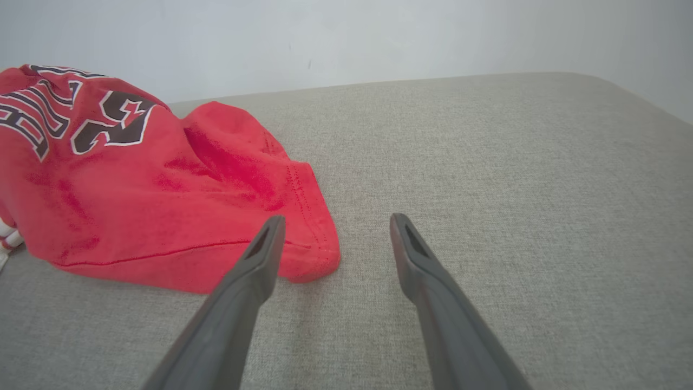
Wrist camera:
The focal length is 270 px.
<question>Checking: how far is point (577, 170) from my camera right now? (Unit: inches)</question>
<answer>7.7 in</answer>
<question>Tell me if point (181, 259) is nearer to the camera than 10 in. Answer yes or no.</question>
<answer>yes</answer>
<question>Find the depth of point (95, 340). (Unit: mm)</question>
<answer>145 mm</answer>
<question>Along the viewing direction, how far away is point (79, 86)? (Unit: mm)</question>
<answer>227 mm</answer>
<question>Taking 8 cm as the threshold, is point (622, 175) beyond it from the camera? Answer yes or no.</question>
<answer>yes</answer>
